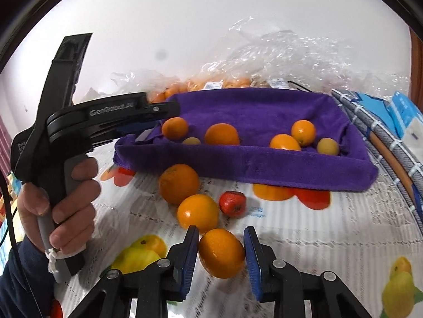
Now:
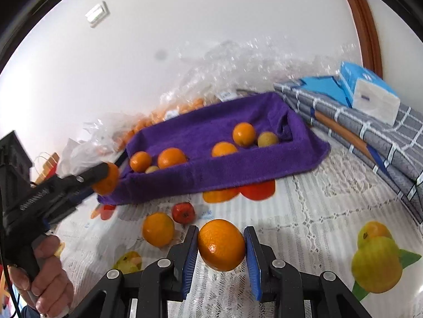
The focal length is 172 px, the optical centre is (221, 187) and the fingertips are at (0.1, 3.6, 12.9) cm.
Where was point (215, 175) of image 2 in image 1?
[273, 169]
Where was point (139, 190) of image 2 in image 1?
[173, 162]
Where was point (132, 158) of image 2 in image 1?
[167, 122]
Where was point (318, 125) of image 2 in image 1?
[370, 146]
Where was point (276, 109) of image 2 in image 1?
[332, 116]
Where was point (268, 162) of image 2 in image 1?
[332, 172]
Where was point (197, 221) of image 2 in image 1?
[245, 216]
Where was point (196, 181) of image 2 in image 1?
[250, 170]
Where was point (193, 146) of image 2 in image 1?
[239, 127]
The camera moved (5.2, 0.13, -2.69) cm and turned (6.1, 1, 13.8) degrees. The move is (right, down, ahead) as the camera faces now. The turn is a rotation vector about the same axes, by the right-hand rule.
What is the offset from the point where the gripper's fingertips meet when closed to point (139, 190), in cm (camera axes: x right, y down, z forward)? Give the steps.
Same point in image 1: (173, 162)
Lens distortion: too large to triangulate
Depth ≈ 21.3 cm
Right of the camera ≈ -11.0 cm
Down from the camera ≈ 0.4 cm
Offset = (right, down, depth) − fingertips = (-11.0, 0.4, 21.3) − (0.1, 3.6, 12.9) = (-11.1, -3.2, 8.4) cm
If I closed now, would that point be between the fingertips? no
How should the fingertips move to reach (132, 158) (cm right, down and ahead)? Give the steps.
Same point in image 1: (167, 122)
Lens distortion: too large to triangulate
Depth ≈ 27.4 cm
Right of the camera ≈ -15.8 cm
Down from the camera ≈ -5.3 cm
Offset = (right, down, depth) − fingertips = (-15.8, -5.3, 27.4) − (0.1, 3.6, 12.9) = (-15.9, -8.9, 14.5) cm
If I closed now, would that point be between the fingertips? no
